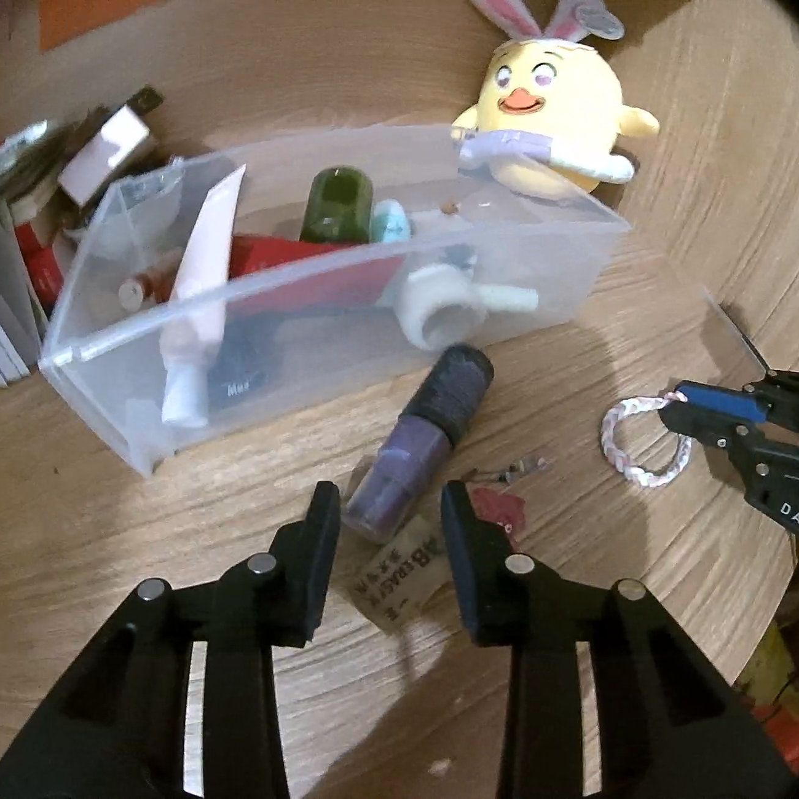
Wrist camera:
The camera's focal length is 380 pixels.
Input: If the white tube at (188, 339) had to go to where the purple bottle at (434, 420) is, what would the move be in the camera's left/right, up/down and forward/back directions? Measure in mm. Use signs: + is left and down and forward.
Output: (-78, +26, +36)
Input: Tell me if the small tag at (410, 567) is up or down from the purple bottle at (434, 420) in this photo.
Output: down
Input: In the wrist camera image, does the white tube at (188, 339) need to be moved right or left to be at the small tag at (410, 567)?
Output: right
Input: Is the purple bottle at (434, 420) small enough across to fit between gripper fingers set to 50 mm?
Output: Yep.
